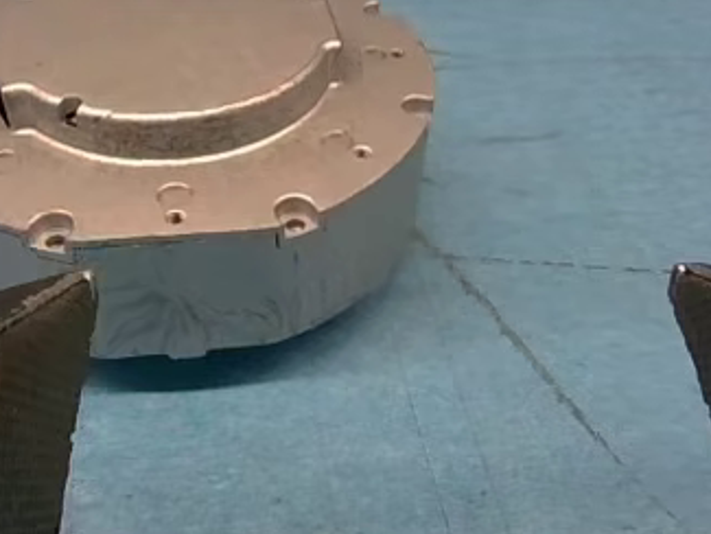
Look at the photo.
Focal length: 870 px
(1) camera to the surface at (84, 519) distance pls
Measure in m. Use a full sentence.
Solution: The surface at (84, 519) lies at roughly 0.138 m from the camera.
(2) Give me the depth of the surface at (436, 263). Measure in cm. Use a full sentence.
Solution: The camera is separated from the surface at (436, 263) by 18.2 cm.
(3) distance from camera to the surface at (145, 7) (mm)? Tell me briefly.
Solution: The surface at (145, 7) is at a depth of 172 mm.
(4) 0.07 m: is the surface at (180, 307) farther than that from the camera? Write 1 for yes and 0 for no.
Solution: 1
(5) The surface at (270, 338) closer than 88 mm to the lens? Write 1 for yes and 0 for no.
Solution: 0
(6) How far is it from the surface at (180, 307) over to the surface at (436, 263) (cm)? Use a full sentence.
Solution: The vector from the surface at (180, 307) to the surface at (436, 263) has a length of 5.8 cm.
